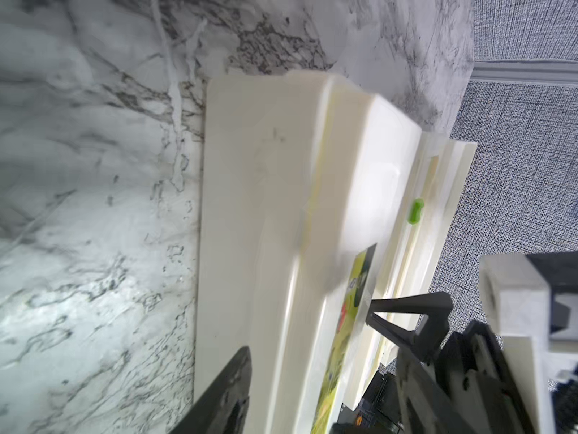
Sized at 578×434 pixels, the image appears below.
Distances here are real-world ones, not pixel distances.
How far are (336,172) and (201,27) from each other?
0.287 feet

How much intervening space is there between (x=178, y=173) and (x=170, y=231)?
29mm

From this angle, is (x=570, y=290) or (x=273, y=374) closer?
(x=570, y=290)

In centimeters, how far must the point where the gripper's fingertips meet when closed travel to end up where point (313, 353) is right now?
1.9

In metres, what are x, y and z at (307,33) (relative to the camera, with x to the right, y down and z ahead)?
(0.013, -0.111, 0.159)

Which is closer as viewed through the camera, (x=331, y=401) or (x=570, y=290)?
(x=570, y=290)

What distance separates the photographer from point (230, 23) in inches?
4.81

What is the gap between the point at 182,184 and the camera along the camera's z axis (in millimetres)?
130

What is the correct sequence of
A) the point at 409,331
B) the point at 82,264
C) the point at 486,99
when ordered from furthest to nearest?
the point at 486,99, the point at 409,331, the point at 82,264

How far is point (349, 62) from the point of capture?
0.654 feet

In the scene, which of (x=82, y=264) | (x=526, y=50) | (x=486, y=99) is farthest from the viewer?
(x=486, y=99)

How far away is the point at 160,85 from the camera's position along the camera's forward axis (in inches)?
4.34

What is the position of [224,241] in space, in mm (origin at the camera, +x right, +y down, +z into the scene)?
(-33, 12, 132)

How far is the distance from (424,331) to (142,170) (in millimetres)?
220

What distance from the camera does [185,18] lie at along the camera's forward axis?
0.109 metres

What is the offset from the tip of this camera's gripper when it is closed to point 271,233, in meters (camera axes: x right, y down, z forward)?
(-0.019, -0.045, 0.016)

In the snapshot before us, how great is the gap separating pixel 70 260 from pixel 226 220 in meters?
0.061

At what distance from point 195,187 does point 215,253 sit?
3.5 centimetres

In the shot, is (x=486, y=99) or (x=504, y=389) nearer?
(x=504, y=389)

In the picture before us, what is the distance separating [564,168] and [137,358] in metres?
0.859

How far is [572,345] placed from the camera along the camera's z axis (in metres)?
0.085

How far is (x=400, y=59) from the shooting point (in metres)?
0.264

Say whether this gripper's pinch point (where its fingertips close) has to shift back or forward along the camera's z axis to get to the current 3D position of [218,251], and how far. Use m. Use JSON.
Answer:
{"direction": "forward", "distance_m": 0.043}

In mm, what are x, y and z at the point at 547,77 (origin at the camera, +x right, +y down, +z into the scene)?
(619, -315, 509)

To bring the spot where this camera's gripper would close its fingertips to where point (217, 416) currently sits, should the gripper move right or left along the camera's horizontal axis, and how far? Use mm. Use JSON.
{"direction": "left", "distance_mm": 32}

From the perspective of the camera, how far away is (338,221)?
0.093 meters

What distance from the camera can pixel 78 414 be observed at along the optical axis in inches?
5.14
